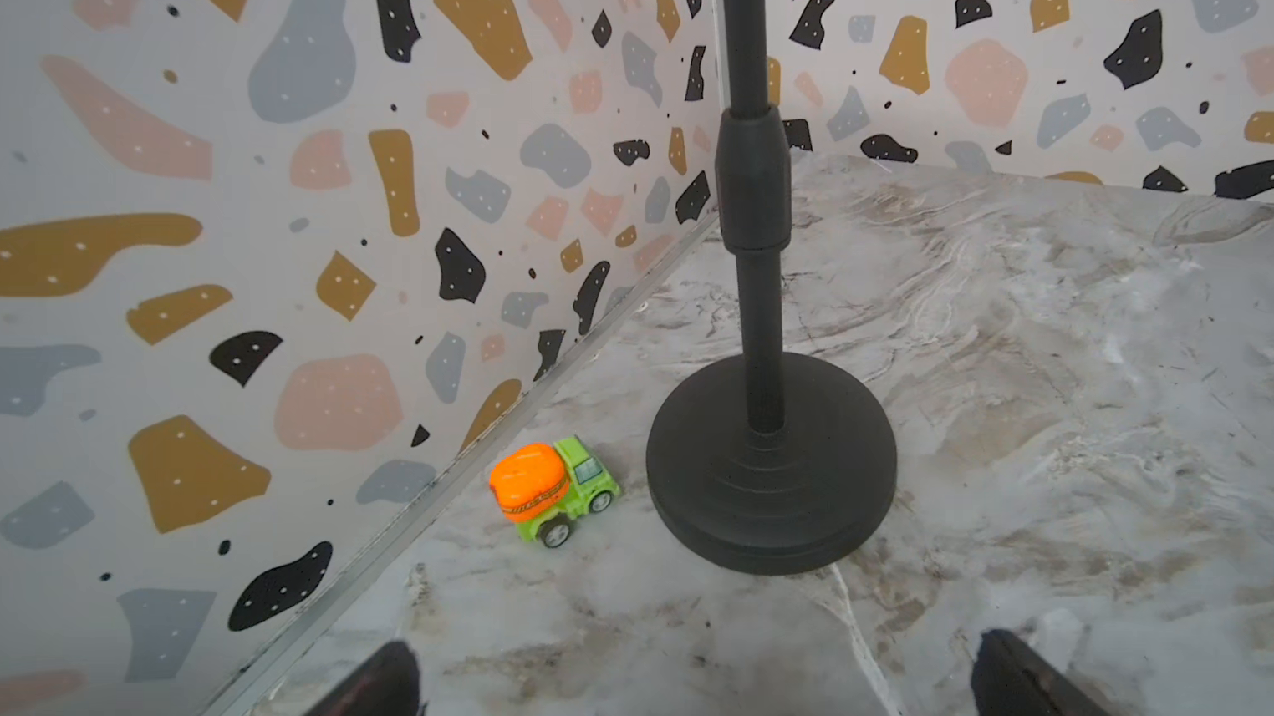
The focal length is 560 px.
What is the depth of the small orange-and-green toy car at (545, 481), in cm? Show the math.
Real size ≈ 3.8 cm
Endpoints: (520, 449), (575, 518)
Size in pixels = √((575 - 520)² + (518 - 449)²) = 88 px
Distance from the camera = focal length × real size / size in pixels = 560 × 3.8 / 88 = 24.2 cm
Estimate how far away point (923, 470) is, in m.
0.25
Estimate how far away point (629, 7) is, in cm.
40.0
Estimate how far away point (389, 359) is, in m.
0.31
